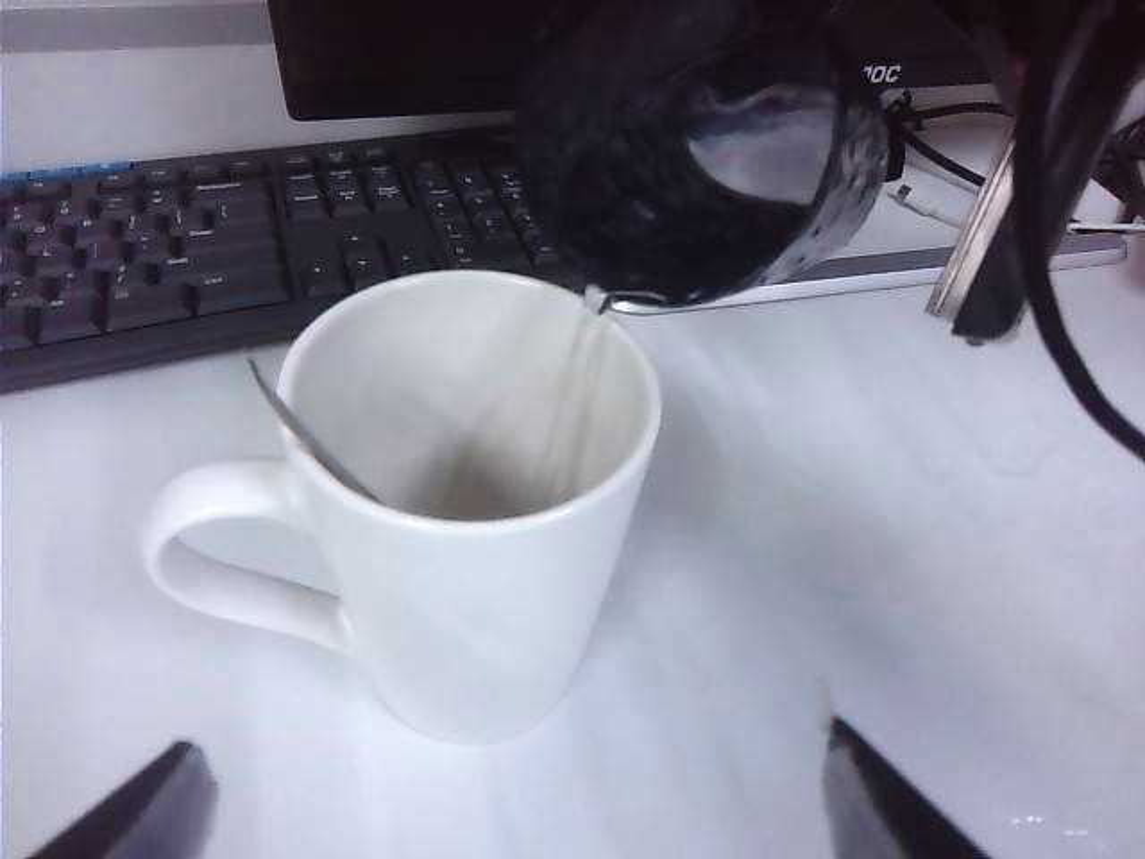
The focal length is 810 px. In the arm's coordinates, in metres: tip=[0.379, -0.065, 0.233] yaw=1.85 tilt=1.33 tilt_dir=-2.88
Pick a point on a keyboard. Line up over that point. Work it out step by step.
Keyboard: at (181, 235)
Going straight down, the gripper lands: below the picture
Gap right in the picture ≈ -0.167 m
Gap up in the picture ≈ 0.280 m
Picture right, in the arm's axes = (cos(yaw), sin(yaw)) = (cos(1.85), sin(1.85)) = (-0.276, 0.961)
Picture up, in the arm's axes = (-sin(yaw), cos(yaw)) = (-0.961, -0.276)
Move = gap right * picture right + gap up * picture up = -0.167 * (-0.276, 0.961) + 0.280 * (-0.961, -0.276) = (-0.223, -0.238) m
New position = tip + move = (0.379, -0.065) + (-0.223, -0.238) = (0.156, -0.303) m
Length of the move = sqrt((-0.223)^2 + (-0.238)^2) = 0.326 m
Lined up already (within 0.02 m)? 0.326 >= 0.02, so no
